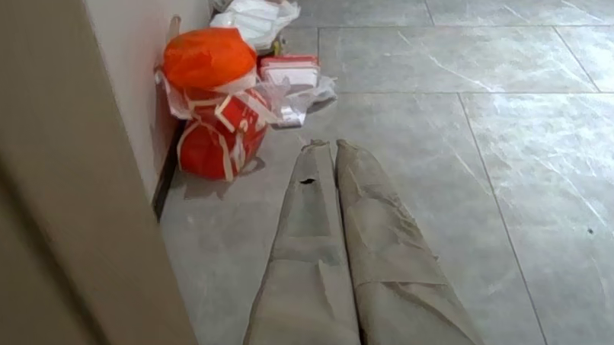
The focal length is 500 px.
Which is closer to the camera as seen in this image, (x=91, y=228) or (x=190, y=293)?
(x=91, y=228)

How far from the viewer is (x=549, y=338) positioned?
0.900 metres

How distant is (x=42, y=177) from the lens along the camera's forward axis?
30.1cm

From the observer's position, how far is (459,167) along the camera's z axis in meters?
1.238

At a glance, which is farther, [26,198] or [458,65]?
[458,65]

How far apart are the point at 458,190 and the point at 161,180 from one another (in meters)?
0.692

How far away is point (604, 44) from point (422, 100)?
2.352ft

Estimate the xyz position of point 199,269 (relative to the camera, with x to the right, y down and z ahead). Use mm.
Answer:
(-222, 200, 1014)

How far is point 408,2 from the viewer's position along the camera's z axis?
1934 millimetres

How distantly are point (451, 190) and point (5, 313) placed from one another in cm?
105.3

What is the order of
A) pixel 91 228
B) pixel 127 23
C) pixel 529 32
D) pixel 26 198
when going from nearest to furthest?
1. pixel 26 198
2. pixel 91 228
3. pixel 127 23
4. pixel 529 32

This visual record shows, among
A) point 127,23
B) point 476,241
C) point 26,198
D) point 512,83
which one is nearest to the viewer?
point 26,198

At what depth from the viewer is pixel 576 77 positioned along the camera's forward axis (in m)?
1.538

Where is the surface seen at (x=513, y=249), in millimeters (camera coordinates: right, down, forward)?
(428, 162, 1051)

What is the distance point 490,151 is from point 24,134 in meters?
1.178

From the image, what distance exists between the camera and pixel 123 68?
3.038 feet

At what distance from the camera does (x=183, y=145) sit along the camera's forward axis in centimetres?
119.2

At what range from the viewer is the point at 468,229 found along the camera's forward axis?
1.091 m

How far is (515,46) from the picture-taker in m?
1.675

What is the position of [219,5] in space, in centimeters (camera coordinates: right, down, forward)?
(-31.1, -58.7, 175.9)

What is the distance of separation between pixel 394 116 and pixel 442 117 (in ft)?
0.428

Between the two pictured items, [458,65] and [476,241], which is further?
[458,65]

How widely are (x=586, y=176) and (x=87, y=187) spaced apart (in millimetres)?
1181
